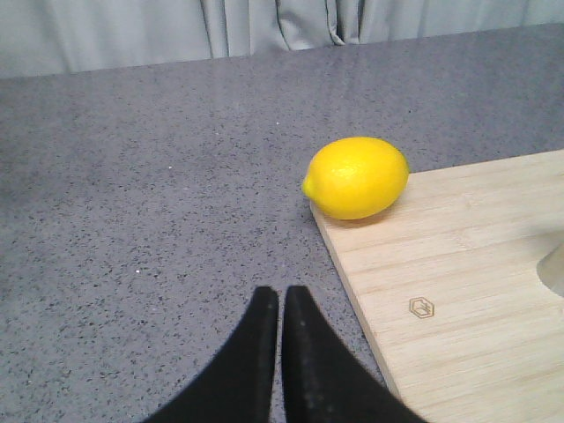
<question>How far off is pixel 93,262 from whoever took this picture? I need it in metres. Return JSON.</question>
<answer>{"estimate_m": 0.353}</answer>
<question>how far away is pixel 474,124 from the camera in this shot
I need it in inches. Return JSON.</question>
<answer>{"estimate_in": 20.0}</answer>
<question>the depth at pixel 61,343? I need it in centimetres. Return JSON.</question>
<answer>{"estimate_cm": 30.0}</answer>
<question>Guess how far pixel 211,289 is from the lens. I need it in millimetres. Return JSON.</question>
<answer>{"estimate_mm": 333}</answer>
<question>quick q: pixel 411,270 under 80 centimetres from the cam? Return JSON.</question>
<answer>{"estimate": true}</answer>
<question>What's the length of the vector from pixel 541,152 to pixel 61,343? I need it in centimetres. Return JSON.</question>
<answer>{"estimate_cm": 48.2}</answer>
